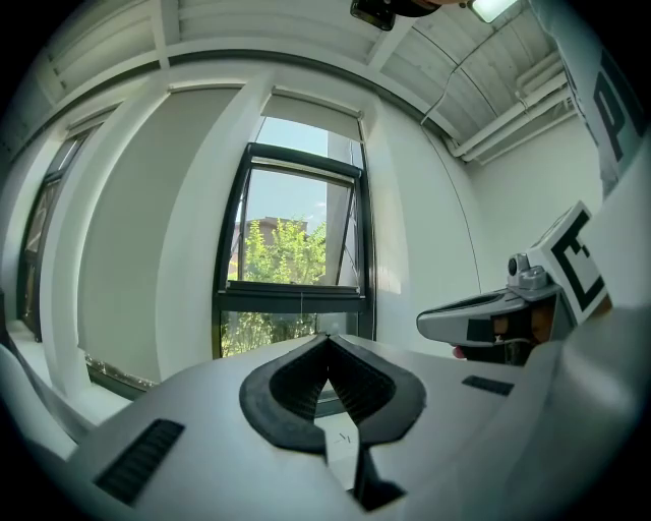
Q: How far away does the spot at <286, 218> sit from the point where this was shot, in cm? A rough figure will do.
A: 93 cm.
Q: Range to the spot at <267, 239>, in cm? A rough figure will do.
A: 91 cm.
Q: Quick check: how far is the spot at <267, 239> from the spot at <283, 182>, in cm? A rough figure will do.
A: 37 cm.
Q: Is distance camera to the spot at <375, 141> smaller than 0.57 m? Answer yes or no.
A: No.
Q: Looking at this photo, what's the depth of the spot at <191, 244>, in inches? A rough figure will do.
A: 14 in.
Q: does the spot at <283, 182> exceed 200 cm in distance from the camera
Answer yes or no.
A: No.
